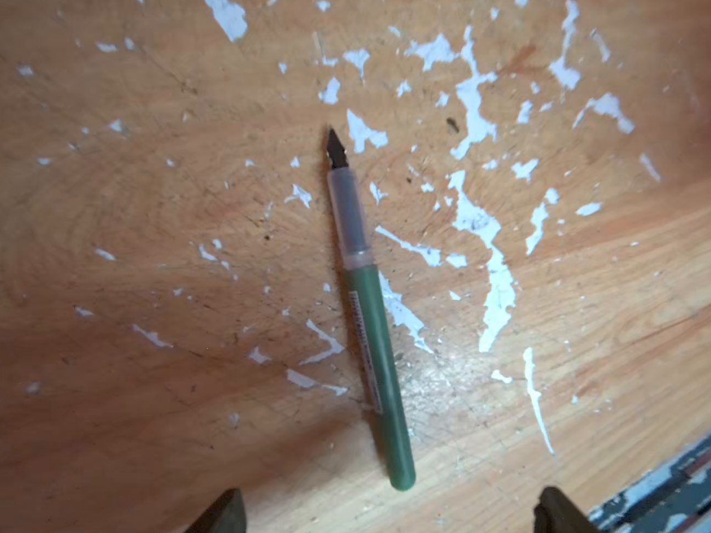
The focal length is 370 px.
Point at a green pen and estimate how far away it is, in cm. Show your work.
Position in the image: (357, 256)
Opposite edges: (332, 128), (404, 490)
Size in pixels = √((404 - 332)² + (490 - 128)²) = 369 px
Physical size ≈ 12.7 cm
Depth = focal length · physical size / size in pixels = 370 · 12.7 / 369 = 12.7 cm
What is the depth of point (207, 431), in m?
0.121
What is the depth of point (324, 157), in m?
0.131
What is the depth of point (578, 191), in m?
0.173
